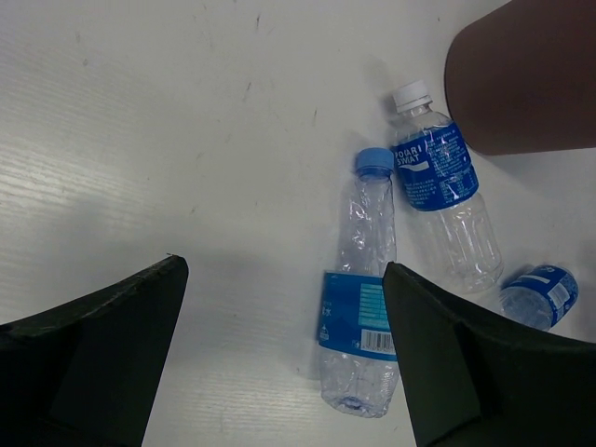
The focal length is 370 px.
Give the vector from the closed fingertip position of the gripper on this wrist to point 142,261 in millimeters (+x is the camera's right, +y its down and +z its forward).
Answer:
(-100, 7, 101)

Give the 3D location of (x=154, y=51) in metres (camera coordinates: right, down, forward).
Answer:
(-0.099, -0.121, 0.250)

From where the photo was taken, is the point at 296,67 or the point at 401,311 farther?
the point at 296,67

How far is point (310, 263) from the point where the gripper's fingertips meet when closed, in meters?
0.17

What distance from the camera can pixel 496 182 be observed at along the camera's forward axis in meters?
0.46

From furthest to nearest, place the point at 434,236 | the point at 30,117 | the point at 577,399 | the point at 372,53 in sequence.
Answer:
the point at 434,236 > the point at 372,53 > the point at 30,117 > the point at 577,399

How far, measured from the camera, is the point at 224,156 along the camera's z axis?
278mm

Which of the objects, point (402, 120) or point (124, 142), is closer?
point (124, 142)

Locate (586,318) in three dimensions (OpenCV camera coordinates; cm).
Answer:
(48.1, 15.3, 60.3)

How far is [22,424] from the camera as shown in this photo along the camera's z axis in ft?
0.22

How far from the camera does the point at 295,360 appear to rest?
31.5cm

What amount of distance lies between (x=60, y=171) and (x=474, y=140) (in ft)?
1.32

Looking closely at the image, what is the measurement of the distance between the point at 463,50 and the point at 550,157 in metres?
0.26

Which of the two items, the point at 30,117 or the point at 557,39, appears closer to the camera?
the point at 30,117

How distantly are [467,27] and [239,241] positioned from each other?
1.155 ft

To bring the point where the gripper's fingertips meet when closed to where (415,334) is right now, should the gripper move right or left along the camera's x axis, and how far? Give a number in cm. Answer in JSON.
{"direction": "right", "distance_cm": 4.1}

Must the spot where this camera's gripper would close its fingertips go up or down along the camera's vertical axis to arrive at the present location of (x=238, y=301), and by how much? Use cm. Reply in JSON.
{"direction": "down", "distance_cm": 4.2}

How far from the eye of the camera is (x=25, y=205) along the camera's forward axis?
21.6cm

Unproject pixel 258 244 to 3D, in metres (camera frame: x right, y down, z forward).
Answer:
(-0.032, 0.014, 0.294)

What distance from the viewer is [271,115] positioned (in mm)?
297

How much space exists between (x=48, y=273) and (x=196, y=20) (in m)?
0.20

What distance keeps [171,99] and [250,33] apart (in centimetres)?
8.6

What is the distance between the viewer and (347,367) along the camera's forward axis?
29.3cm

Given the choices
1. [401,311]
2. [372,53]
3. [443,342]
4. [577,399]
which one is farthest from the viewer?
[372,53]

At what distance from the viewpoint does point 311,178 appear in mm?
319

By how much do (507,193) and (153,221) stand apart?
43.7 centimetres

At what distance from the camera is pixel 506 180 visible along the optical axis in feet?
1.55
